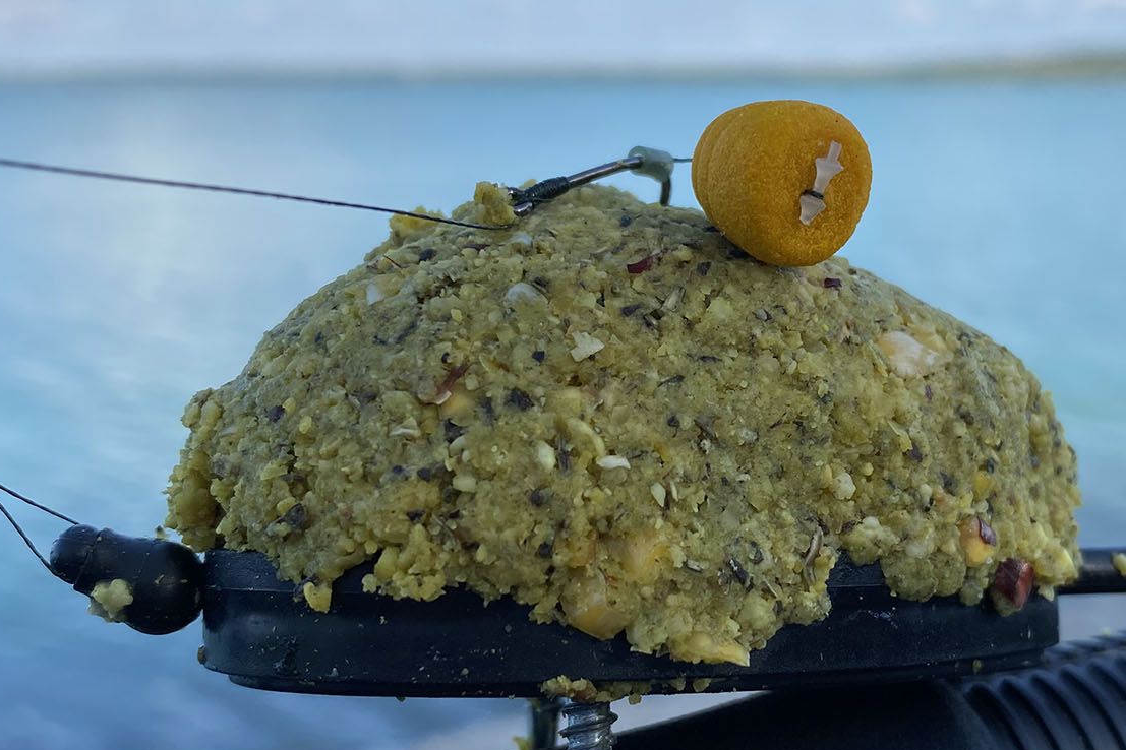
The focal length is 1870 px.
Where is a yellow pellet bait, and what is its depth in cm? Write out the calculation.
Position in the image: (783, 179)
Edge pixels: (695, 146), (863, 208)
Span in the image = sqrt((863 - 695)**2 + (208 - 146)**2) = 179 px
Actual span ~ 1.2 cm
Depth = focal length * actual span / span in the image = 1870 * 1.2 / 179 = 12.5 cm
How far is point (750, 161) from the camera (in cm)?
12.7
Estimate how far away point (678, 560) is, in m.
0.121
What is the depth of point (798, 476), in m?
0.128
